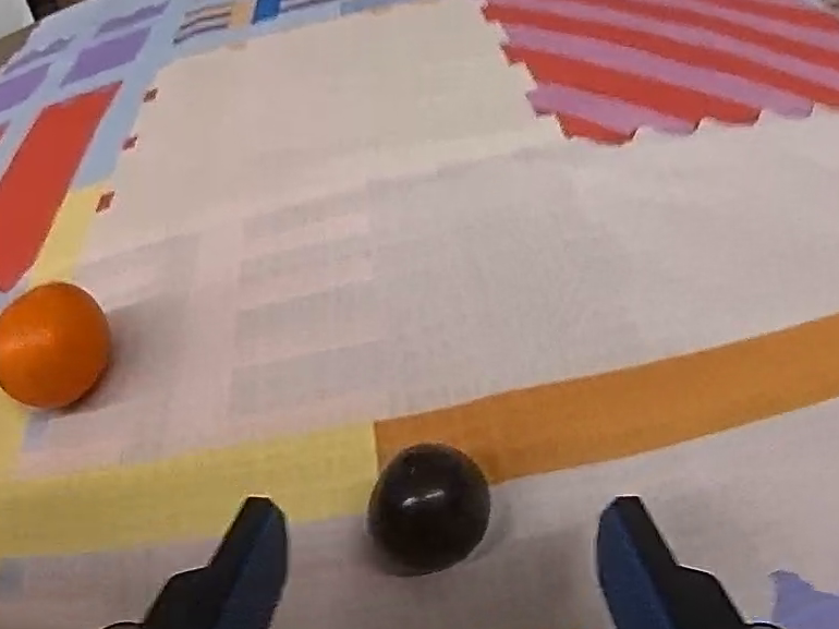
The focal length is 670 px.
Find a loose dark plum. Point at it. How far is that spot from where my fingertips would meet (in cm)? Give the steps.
Where the fingertips would meet: at (448, 516), depth: about 12.9 cm
Loose dark plum: at (427, 508), depth: about 12.9 cm
Forward = object depth - fingertip depth = 12.9 - 12.9 = 0.0 cm
Right of the fingertips: about -0.4 cm
Down from the fingertips: about -0.2 cm
Total distance = sqrt(forward^2 + right^2 + down^2) = sqrt(0.0^2 + (-0.4)^2 + (-0.2)^2) = 0.4 cm
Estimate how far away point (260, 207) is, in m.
0.237
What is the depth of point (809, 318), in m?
0.171
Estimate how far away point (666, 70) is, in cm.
26.8
